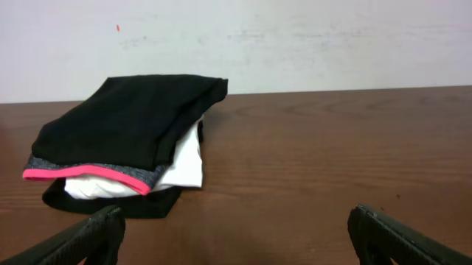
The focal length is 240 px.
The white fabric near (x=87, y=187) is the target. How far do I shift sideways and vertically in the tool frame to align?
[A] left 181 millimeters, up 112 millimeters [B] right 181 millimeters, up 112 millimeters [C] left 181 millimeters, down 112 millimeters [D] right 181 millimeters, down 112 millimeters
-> C
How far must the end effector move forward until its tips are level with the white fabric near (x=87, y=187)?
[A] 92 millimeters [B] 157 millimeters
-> B
